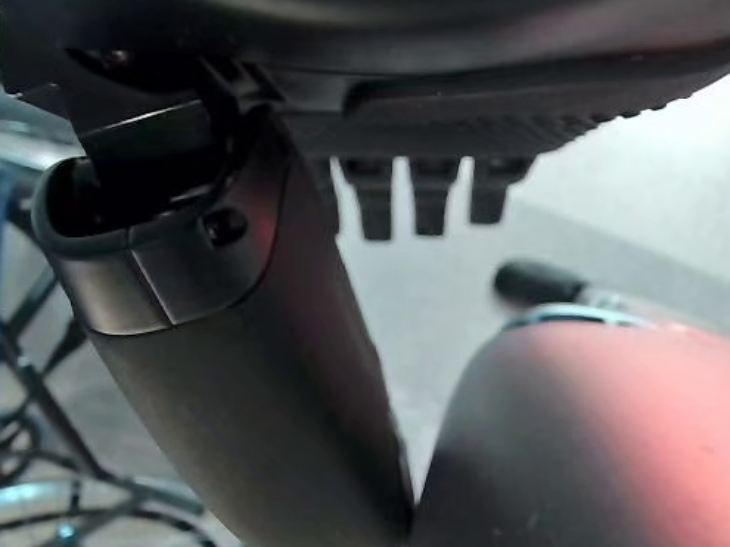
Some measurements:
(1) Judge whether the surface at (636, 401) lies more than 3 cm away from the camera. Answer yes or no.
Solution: Yes.
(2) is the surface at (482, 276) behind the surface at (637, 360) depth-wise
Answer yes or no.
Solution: Yes.
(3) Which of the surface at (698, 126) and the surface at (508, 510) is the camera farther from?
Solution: That would be the surface at (698, 126).
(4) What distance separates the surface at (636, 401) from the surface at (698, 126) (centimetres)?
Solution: ~65.6 cm
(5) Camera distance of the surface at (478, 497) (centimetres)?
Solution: Roughly 6.5 cm.
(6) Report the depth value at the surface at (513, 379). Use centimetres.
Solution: 6.9 cm.
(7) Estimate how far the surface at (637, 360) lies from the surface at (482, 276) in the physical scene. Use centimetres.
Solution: I'd say 56.9 cm.
